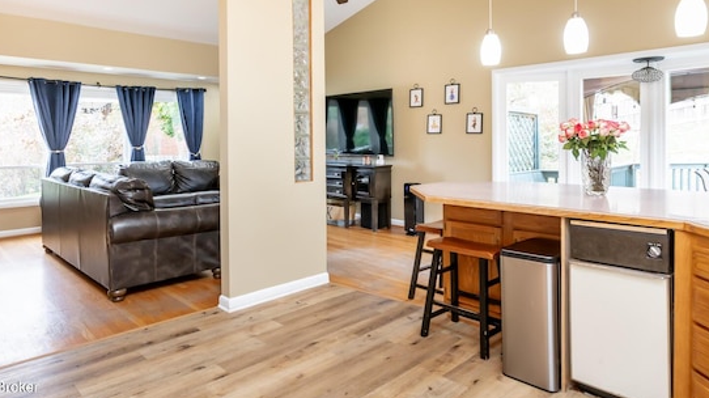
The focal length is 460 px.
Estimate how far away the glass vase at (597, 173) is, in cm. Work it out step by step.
Edge pixels: (595, 156), (595, 195)
True span ~ 22.3 cm
Apparent span = 195 - 156 = 39 px
Distance from the camera = focal length * true span / apparent span = 460 * 22.3 / 39 = 263.0 cm
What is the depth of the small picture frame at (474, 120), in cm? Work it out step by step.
Edge pixels: (474, 107), (474, 134)
True span ~ 32.7 cm
Apparent span = 134 - 107 = 27 px
Distance from the camera = focal length * true span / apparent span = 460 * 32.7 / 27 = 557.1 cm
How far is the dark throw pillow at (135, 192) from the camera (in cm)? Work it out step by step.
Edge pixels: (119, 177), (151, 210)
True span ~ 35.9 cm
Apparent span = sqrt((151 - 119)**2 + (210 - 177)**2) = 46 px
Distance from the camera = focal length * true span / apparent span = 460 * 35.9 / 46 = 359.0 cm
